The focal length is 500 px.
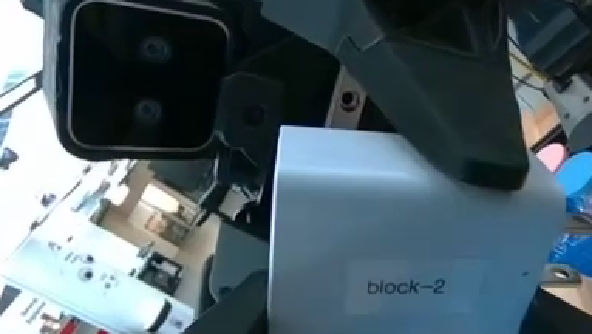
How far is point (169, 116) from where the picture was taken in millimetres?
160

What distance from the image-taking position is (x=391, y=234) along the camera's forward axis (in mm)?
77

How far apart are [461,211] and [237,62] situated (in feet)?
0.339

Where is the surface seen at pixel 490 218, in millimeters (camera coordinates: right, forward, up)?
(30, 75, -8)

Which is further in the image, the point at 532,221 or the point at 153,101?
the point at 153,101

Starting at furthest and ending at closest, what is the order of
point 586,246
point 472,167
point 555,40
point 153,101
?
point 555,40 > point 586,246 > point 153,101 > point 472,167

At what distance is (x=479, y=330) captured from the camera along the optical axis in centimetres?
8.3

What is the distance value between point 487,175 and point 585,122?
0.489 m

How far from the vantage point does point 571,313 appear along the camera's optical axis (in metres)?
0.078

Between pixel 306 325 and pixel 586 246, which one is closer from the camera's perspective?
pixel 306 325

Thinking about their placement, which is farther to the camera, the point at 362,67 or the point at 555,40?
the point at 555,40

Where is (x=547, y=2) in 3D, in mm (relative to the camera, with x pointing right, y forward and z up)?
(251, 483, 164)

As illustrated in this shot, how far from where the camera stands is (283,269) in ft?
0.267

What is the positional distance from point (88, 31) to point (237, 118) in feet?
0.148

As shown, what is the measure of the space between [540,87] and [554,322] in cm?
51.0

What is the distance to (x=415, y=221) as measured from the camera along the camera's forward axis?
7.6cm

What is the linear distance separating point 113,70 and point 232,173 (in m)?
0.047

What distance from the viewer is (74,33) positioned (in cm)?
14.3

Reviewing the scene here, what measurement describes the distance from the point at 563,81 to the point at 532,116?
20.1 cm

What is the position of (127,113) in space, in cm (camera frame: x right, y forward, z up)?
(-4.8, 15.4, 1.5)

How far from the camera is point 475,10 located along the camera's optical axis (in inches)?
5.01

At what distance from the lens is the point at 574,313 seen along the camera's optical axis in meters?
0.078

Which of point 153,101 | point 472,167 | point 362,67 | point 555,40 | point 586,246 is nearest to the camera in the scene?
point 472,167
